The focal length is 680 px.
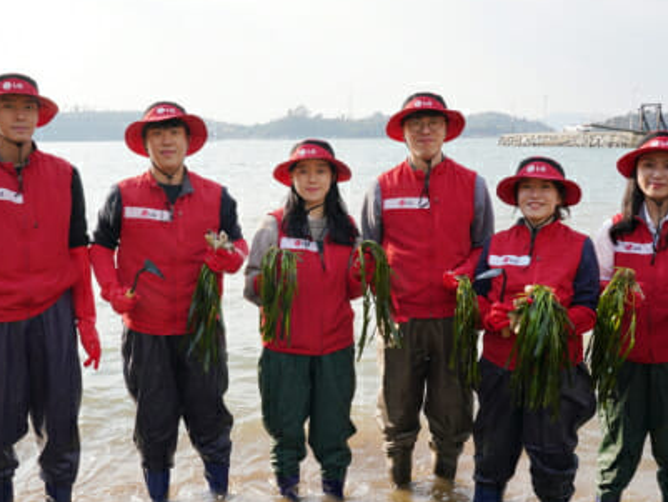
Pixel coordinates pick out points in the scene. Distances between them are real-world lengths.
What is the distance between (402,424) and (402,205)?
1426 millimetres

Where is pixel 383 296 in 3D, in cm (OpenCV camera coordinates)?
(30, 27, 408)

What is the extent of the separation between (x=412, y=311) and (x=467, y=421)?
0.86 meters

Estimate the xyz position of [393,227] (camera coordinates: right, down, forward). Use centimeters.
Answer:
(38, -15, 430)

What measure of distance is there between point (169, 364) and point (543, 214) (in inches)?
92.9

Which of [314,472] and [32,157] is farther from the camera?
[314,472]

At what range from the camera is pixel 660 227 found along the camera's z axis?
3741 mm

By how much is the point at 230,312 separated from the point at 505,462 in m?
7.05

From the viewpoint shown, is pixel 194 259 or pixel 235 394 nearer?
pixel 194 259

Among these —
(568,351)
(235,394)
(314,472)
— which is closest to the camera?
(568,351)

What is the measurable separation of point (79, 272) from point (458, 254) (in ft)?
7.52

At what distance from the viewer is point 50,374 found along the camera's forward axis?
12.7 ft

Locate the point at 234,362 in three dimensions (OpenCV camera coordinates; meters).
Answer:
(-1.22, 1.36, 8.30)

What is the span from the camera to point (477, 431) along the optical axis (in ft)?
13.1

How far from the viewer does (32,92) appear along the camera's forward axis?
3.78 metres

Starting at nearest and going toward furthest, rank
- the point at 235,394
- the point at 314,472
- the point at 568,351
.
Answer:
the point at 568,351 < the point at 314,472 < the point at 235,394

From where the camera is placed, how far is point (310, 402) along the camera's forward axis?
419 cm

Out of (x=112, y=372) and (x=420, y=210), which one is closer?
(x=420, y=210)

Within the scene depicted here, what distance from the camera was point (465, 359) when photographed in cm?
400

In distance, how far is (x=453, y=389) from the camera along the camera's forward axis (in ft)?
14.3

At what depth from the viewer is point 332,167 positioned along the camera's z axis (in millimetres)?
4191

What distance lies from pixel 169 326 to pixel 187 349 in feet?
0.59

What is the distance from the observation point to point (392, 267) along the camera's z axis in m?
4.27
